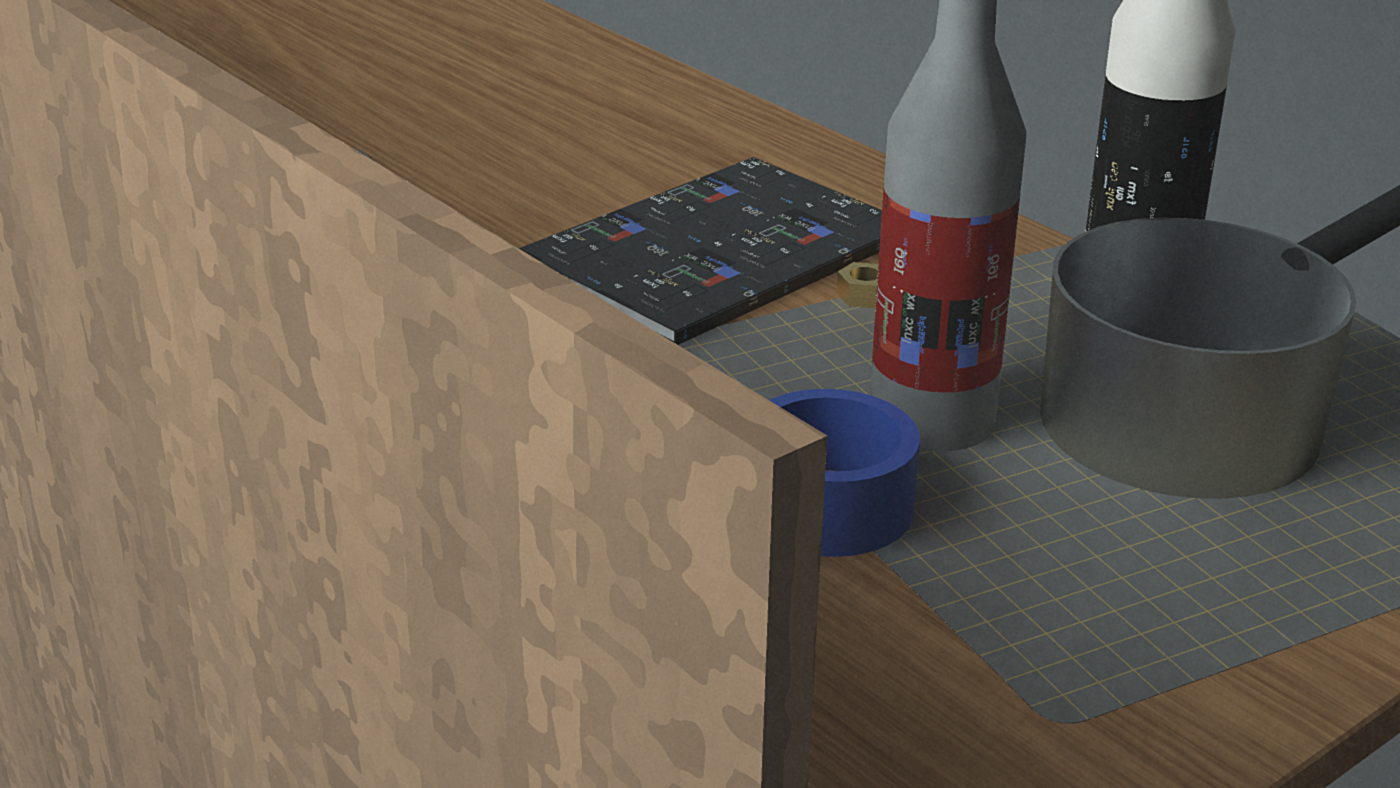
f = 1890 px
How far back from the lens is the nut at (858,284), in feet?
4 ft
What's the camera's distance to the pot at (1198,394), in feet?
3 ft
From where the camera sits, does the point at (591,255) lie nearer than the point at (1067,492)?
no
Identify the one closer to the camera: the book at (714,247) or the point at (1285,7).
the book at (714,247)
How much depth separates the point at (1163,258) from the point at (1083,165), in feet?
6 ft
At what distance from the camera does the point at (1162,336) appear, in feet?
4 ft
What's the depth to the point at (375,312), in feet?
2 ft
